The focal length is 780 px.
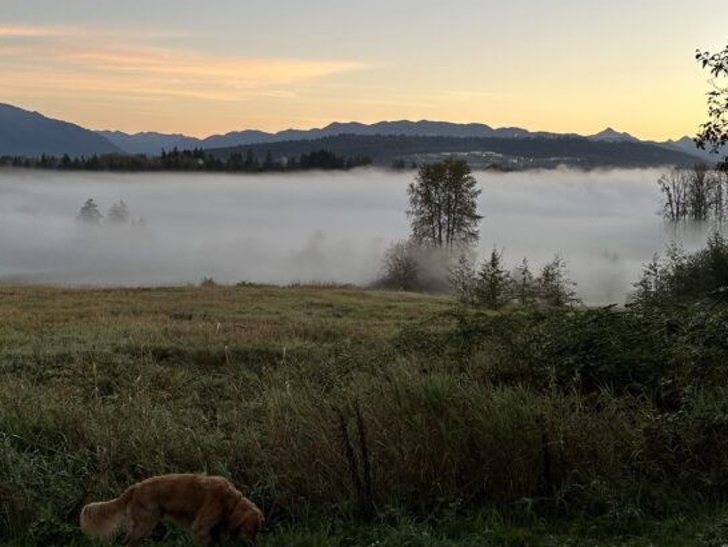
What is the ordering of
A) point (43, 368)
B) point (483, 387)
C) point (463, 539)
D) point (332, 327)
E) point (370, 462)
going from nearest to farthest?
point (463, 539), point (370, 462), point (483, 387), point (43, 368), point (332, 327)

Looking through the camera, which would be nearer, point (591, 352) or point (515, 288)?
point (591, 352)

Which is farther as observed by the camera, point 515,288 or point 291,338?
point 515,288

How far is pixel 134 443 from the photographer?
809cm

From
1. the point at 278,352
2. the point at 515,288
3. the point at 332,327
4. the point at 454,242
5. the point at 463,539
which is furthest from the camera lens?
the point at 454,242

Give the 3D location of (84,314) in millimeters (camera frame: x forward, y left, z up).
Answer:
(27427, 9762, -1363)

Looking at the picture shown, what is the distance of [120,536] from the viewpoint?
6.39 meters

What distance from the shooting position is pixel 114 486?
7.48 metres

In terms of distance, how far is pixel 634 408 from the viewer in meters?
8.87

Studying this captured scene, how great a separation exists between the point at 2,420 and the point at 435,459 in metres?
4.66

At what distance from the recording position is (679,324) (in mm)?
10917

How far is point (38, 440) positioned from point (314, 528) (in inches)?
134

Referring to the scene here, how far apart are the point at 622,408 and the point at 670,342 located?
2050mm

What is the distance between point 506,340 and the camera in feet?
36.6

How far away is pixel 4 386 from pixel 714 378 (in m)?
9.12

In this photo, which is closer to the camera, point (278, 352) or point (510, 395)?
point (510, 395)

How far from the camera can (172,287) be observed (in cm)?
4560

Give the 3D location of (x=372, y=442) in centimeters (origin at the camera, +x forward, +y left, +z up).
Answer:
(790, -9, -165)

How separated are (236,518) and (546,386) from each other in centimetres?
465

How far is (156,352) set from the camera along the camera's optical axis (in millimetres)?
16933

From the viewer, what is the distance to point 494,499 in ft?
24.2

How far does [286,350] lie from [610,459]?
30.6 ft

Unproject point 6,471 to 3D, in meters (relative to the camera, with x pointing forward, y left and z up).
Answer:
(7.48, 3.34, -1.83)
